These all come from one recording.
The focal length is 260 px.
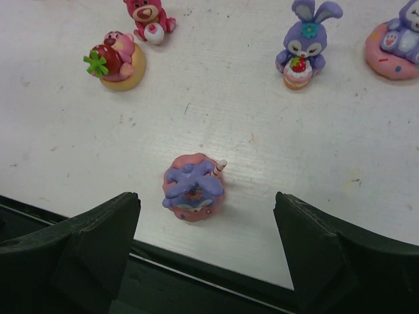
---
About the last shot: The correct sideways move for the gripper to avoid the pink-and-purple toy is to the left.
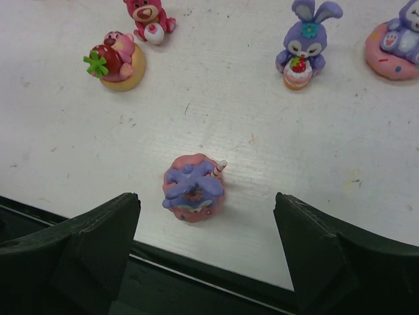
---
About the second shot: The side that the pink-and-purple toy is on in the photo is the right.
